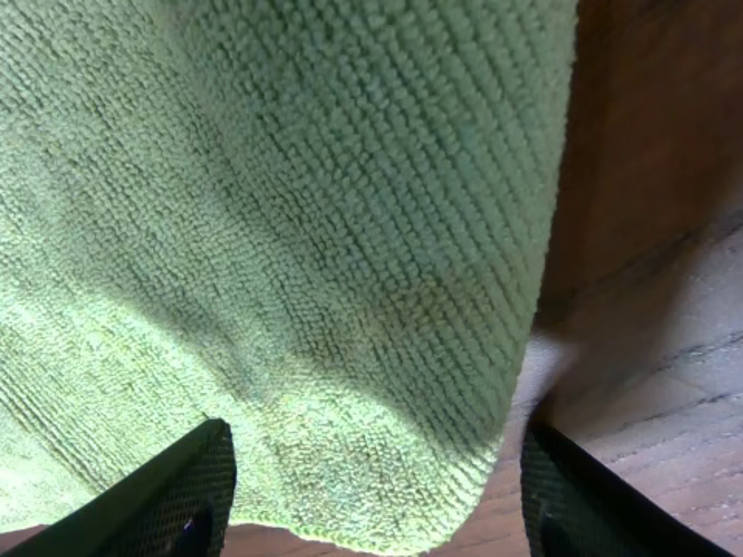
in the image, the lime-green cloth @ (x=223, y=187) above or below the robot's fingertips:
above
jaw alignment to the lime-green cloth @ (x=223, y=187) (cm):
left 2, up 5
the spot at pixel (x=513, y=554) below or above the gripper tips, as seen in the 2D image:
below
